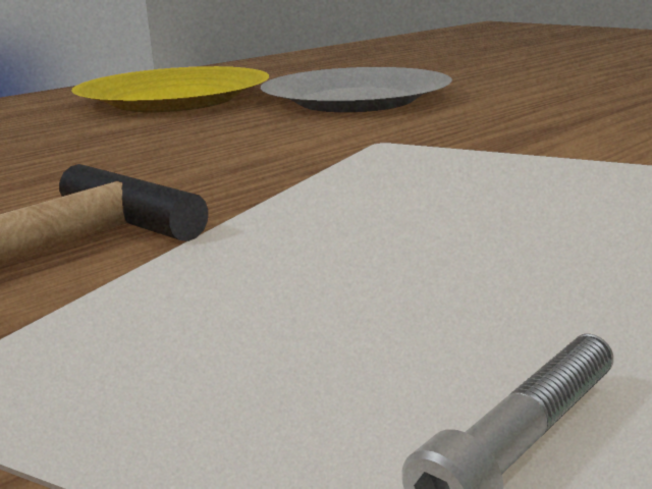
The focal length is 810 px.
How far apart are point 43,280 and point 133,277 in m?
0.048

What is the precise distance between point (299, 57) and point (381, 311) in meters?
0.830

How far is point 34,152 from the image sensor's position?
0.665m

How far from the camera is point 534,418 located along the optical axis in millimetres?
237

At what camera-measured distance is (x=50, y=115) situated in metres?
0.809

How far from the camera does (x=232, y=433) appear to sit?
26.8 centimetres

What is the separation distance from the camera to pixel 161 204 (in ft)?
1.430

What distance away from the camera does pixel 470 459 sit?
0.210 m

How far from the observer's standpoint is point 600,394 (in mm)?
278

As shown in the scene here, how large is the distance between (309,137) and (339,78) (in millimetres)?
221

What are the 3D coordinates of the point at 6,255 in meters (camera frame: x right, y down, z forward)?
(-0.162, 0.005, 0.413)

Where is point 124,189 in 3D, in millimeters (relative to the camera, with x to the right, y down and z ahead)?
(-114, -31, 459)

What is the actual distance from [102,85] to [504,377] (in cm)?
69.8

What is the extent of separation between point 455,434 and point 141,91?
2.458 feet

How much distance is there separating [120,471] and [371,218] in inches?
9.67

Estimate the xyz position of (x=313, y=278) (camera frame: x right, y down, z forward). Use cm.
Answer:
(-0.6, 1.6, 38.6)

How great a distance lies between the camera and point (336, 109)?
0.753 m

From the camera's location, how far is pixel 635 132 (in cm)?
63.3
